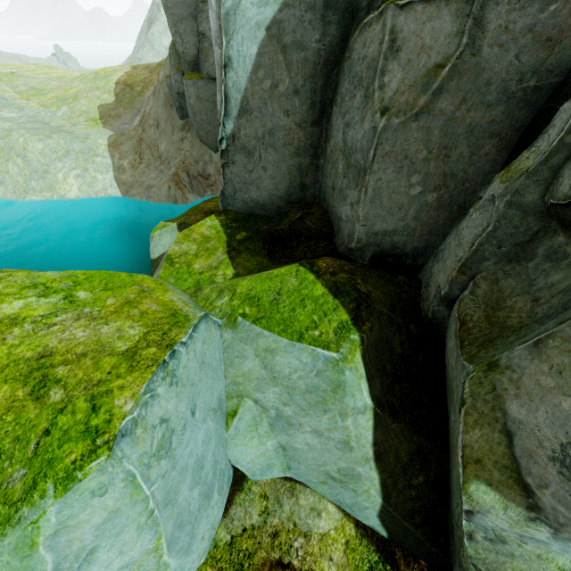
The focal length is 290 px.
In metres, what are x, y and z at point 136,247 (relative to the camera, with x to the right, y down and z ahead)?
(-12.54, -3.20, 24.09)

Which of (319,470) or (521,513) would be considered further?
(319,470)

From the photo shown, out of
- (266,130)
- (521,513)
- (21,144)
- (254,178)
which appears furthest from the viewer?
(21,144)

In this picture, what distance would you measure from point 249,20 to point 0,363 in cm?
557

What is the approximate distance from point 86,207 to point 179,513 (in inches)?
1093

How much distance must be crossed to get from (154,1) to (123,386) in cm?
8439

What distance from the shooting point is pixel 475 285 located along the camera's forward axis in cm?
345

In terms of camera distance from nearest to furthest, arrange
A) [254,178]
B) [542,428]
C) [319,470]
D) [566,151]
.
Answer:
[542,428] < [566,151] < [319,470] < [254,178]

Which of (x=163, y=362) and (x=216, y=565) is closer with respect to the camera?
(x=163, y=362)

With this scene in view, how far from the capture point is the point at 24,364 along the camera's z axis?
77.2 inches

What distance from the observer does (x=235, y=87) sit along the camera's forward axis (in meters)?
5.21

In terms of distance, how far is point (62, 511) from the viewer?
1.54m

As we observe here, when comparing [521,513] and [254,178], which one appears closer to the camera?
[521,513]

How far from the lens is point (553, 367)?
204cm

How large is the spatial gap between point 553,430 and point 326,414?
75.0 inches

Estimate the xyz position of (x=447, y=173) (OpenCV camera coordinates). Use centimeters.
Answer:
(235, -163, 414)

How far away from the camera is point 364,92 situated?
4.02m

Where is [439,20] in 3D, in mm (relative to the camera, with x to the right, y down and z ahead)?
(1720, -2957, 3191)

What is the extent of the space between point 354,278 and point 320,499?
2.83 metres

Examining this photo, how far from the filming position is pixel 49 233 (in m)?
22.6

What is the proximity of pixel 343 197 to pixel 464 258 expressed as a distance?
231cm

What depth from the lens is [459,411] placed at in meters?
2.55

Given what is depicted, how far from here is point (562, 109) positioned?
2688 millimetres
